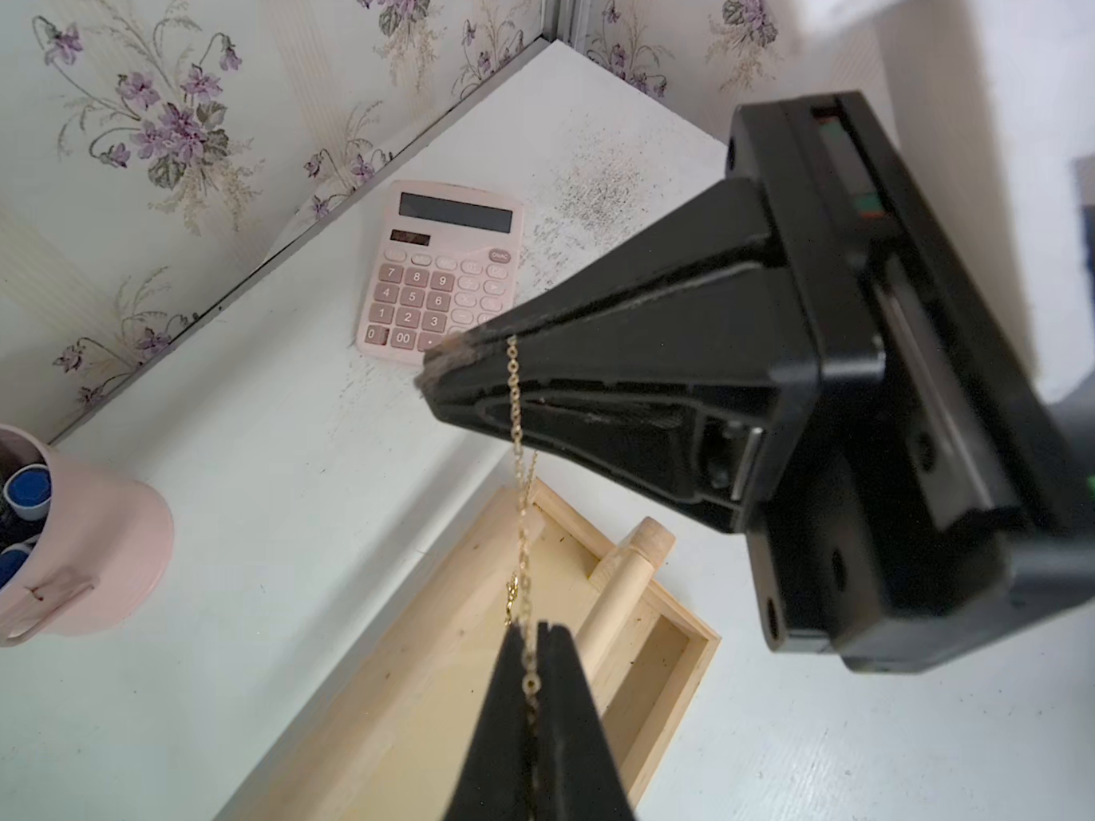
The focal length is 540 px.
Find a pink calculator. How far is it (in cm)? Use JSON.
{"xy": [451, 242], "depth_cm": 45.4}
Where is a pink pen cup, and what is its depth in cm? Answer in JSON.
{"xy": [89, 575], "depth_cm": 28.8}
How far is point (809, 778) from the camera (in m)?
0.339
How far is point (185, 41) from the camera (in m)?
0.342
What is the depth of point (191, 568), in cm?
35.8
